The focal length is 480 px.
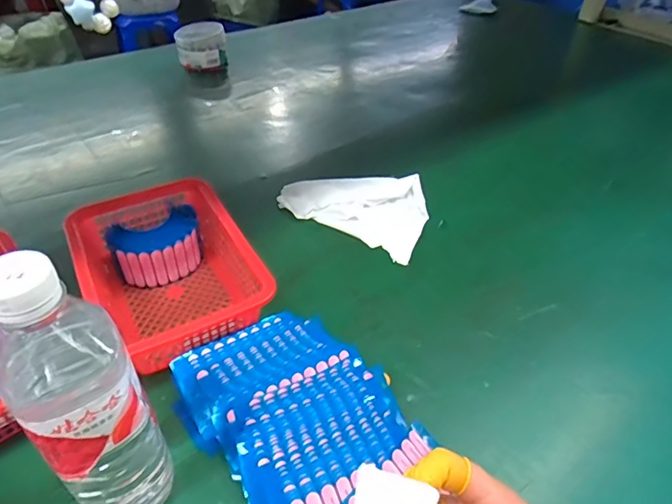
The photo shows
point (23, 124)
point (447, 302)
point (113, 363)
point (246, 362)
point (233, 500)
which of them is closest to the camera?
point (113, 363)

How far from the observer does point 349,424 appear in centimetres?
37.6

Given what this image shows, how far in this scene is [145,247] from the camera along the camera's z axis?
493 mm

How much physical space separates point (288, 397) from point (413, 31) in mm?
1135

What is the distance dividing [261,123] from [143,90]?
1.118 feet

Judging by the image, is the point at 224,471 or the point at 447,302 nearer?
the point at 224,471

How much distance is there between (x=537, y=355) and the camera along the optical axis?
0.467 m

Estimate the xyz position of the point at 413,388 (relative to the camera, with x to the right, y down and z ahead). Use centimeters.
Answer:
(7.1, 12.5, 44.1)

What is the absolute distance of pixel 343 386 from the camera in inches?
15.89

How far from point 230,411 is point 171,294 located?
0.606 ft

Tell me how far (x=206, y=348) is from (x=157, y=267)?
0.134 m

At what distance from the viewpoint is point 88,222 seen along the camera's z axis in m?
0.530

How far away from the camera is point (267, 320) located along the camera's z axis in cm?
45.7

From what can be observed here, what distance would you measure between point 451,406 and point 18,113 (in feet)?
2.995

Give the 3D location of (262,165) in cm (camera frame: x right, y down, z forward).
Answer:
(-14.7, -17.3, 96.4)

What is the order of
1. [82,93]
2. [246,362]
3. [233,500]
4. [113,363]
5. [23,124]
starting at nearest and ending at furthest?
[113,363], [233,500], [246,362], [23,124], [82,93]

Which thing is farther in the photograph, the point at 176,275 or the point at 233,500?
the point at 176,275

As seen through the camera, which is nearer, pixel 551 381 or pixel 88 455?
pixel 88 455

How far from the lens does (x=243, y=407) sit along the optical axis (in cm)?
38.6

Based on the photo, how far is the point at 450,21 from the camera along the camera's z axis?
4.304 feet

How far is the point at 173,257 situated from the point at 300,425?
0.239 metres

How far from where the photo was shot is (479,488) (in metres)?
0.257

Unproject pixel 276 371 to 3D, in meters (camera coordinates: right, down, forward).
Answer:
(-0.051, 0.102, 0.412)
